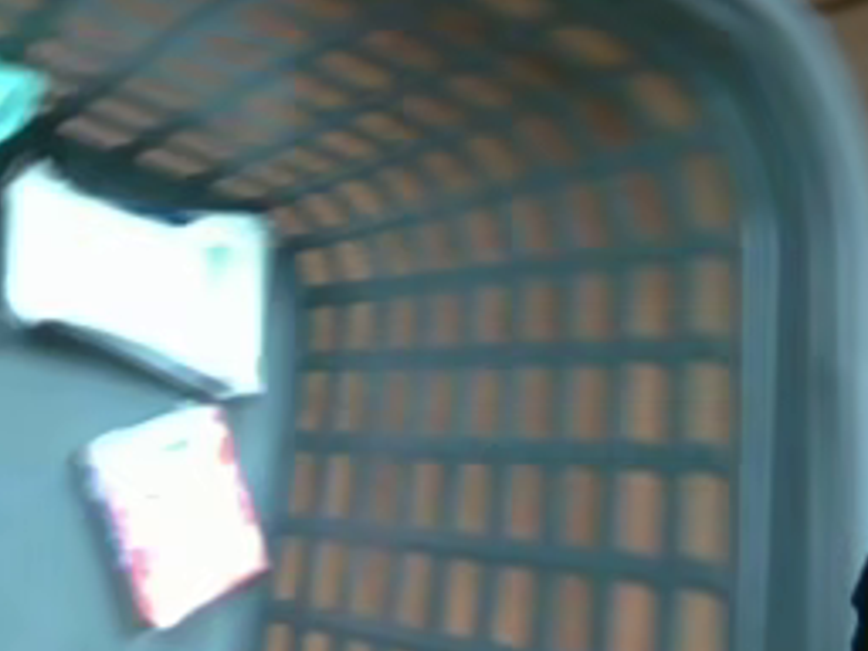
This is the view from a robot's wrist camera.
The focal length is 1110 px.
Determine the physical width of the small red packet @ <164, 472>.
My estimate is 5.6cm.
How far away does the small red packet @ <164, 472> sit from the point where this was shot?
Depth: 42.9cm.
